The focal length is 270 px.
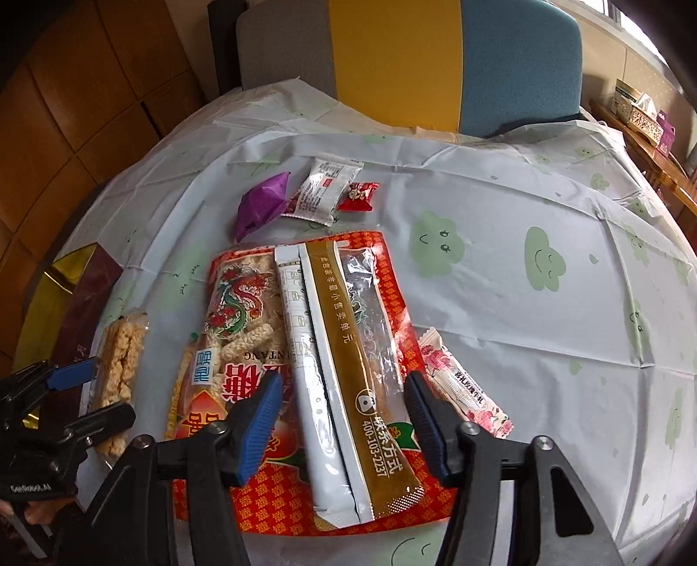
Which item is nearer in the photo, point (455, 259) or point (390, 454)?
point (390, 454)

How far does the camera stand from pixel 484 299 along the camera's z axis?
170 millimetres

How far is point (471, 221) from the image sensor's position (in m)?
0.20

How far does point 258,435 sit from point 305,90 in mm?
814

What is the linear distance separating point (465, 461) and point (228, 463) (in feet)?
0.22

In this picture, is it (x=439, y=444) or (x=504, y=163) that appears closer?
(x=439, y=444)

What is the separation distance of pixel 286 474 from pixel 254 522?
30mm

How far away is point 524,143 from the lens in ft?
1.61

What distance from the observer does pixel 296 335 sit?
132 mm

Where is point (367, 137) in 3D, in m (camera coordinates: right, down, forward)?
(0.031, -0.206, 0.285)

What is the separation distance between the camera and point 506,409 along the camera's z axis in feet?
0.43

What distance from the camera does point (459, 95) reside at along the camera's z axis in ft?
1.72

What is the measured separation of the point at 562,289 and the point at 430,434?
0.18 metres

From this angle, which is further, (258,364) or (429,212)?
(429,212)

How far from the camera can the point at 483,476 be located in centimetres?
4.9

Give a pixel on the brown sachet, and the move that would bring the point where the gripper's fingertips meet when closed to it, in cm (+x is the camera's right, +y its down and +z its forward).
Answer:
(357, 375), offset (0.6, -0.5, -1.5)

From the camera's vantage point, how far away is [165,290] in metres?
0.21

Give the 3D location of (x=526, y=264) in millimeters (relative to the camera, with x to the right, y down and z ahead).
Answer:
(148, -31, 177)
